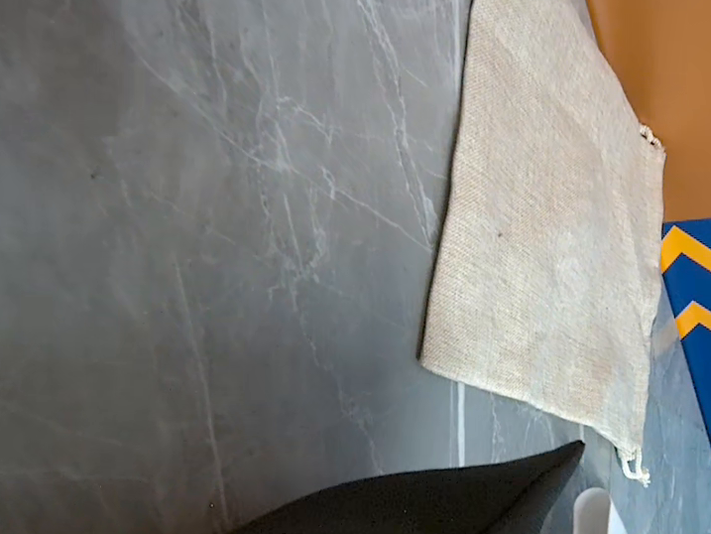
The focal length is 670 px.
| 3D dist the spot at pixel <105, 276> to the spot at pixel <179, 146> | 0.038 metres. |
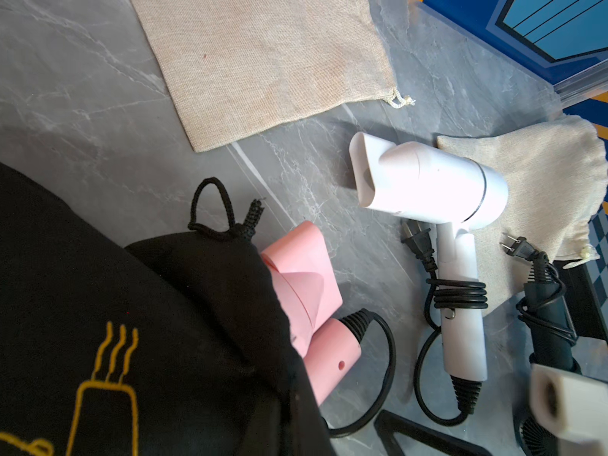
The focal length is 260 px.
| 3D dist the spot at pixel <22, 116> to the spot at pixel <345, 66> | 0.260 metres. |
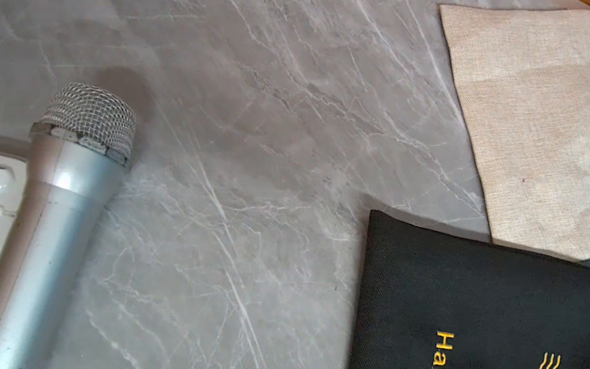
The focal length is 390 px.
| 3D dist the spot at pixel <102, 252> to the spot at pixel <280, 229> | 0.105 metres. |
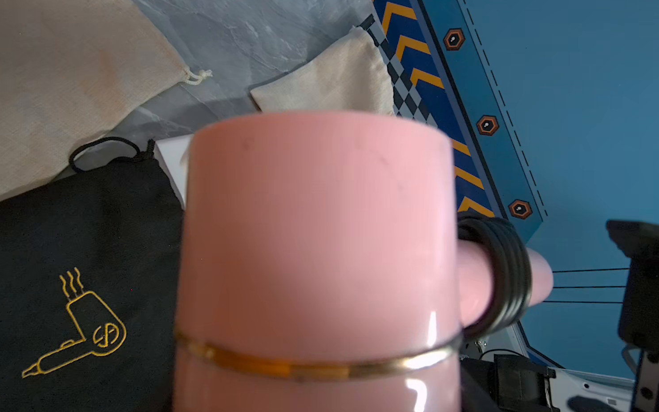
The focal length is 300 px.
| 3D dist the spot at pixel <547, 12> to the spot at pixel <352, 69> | 0.404 metres. |
